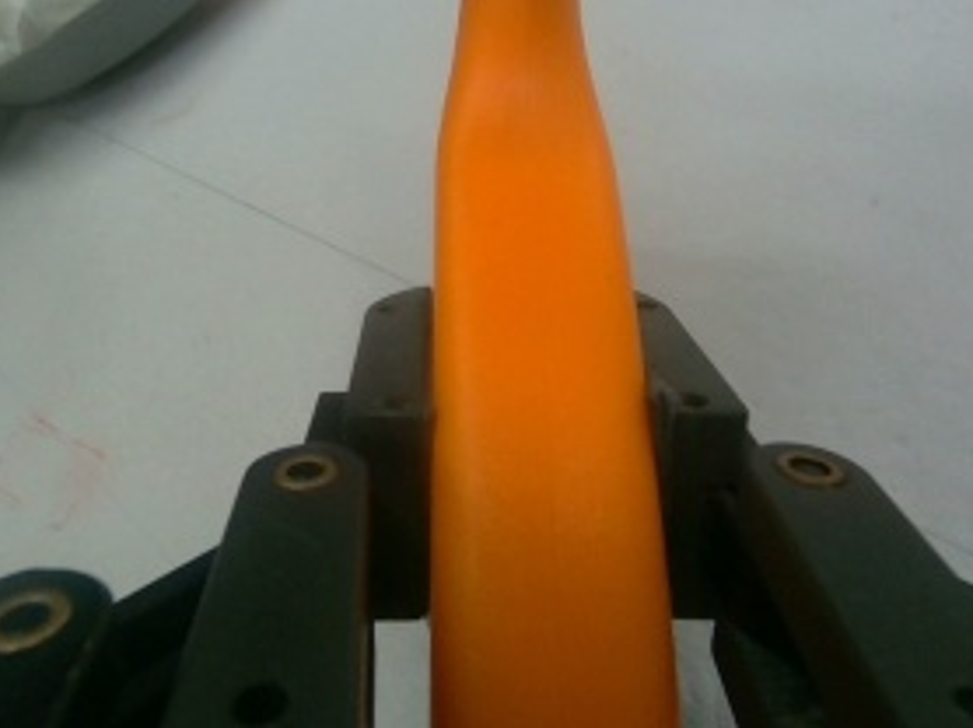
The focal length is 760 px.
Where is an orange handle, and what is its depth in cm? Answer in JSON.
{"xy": [551, 603], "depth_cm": 6.9}
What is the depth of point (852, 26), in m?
0.18
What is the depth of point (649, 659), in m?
0.07
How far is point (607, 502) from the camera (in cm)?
7.4
